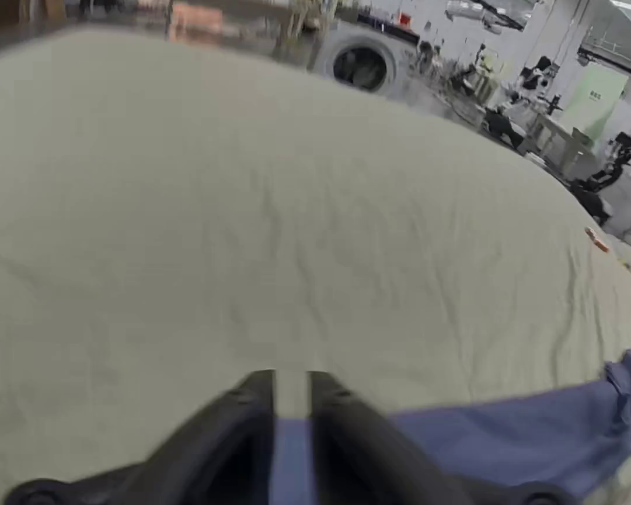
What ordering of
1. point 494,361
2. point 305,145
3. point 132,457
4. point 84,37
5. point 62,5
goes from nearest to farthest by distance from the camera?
point 132,457, point 494,361, point 305,145, point 84,37, point 62,5

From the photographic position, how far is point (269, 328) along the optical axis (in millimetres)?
262

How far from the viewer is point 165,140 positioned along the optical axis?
1.308ft

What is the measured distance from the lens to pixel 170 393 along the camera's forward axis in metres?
0.20

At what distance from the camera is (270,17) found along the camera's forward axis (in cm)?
157.9

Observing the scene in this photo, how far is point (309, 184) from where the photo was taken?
434 millimetres

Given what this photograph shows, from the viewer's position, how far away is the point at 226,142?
1.467 ft

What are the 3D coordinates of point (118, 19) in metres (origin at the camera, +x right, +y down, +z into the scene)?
(-3.040, -3.608, 3.664)

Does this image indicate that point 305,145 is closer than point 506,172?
Yes

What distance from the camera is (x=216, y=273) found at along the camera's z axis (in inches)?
11.04

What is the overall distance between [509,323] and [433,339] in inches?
5.57

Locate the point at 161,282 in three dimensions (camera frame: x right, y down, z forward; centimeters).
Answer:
(-12.6, 2.6, 25.2)

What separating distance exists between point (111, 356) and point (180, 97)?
0.49 metres

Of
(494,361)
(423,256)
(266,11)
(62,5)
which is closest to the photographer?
(494,361)

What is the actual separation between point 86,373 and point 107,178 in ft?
0.73

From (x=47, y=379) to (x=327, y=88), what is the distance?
35.99 inches

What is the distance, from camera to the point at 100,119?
1.267 ft

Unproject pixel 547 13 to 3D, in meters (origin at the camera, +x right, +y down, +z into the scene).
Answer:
(4.813, -4.677, 4.400)

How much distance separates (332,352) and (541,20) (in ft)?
25.97

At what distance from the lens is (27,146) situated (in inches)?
11.53

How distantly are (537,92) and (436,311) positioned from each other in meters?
5.18

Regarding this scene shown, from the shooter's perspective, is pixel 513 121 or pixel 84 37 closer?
pixel 84 37
